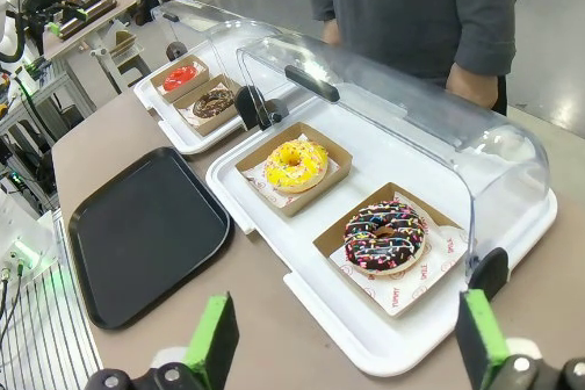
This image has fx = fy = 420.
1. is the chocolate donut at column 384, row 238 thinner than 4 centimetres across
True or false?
false
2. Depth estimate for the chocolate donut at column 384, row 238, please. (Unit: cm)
~45.5 centimetres
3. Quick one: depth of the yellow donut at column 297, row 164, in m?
~0.604 metres
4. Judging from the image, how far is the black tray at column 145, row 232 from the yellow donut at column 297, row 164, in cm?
~27.6 centimetres
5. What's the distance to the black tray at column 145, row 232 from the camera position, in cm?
~63.0 centimetres
